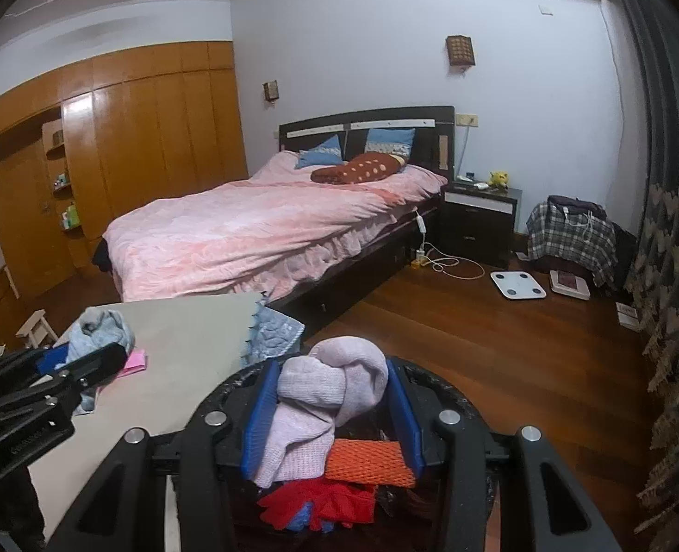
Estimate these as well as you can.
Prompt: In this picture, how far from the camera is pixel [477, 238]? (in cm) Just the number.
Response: 165

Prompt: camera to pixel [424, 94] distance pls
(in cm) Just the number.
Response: 180

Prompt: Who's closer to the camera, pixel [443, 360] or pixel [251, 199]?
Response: pixel [443, 360]

